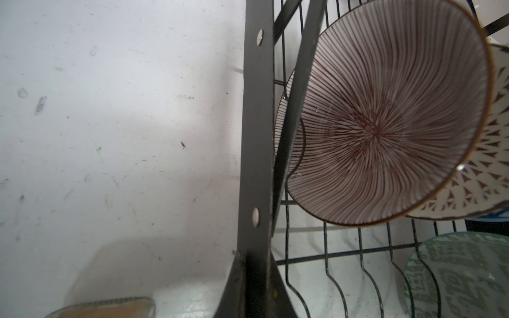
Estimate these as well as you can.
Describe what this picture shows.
A dark wire rack holds several patterned bowls on the right, beside a pale, marked surface on the left.
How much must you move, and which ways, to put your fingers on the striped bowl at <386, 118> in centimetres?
right by 8.6; up by 5.6; forward by 5.0
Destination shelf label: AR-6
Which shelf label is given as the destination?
The destination shelf label is AR-6.
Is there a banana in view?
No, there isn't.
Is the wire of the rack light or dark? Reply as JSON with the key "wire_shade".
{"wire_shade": "dark"}
